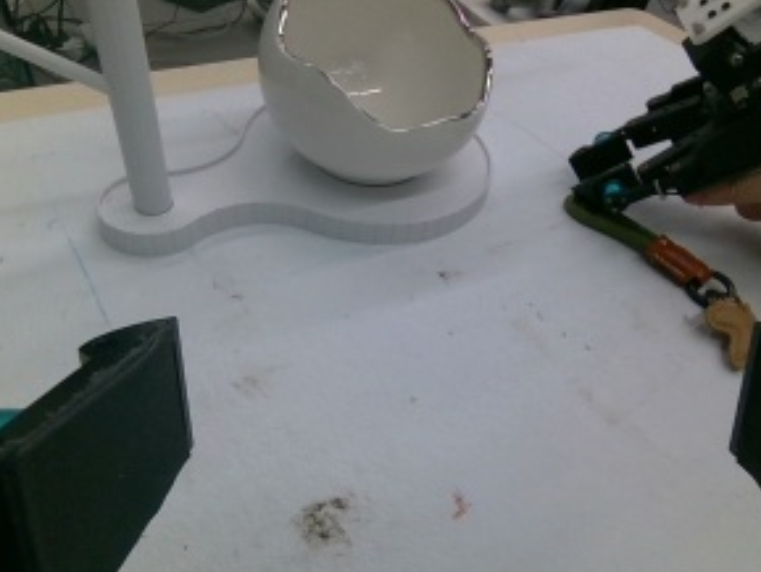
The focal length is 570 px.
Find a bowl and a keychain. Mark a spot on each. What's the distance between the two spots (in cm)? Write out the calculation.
Bowl: pixel (372, 59), depth ≈ 37.3 cm
Keychain: pixel (712, 291), depth ≈ 34.4 cm
Difference in the image plane ≈ 25.7 cm
Depth difference = 37.3 - 34.4 = 2.9 cm
Total distance = √(difference in the image plane² + depth difference²) = √(25.7² + 2.9²) = 25.9 cm
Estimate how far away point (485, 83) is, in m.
0.336
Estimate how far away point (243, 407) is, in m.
0.255
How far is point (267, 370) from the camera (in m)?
0.270
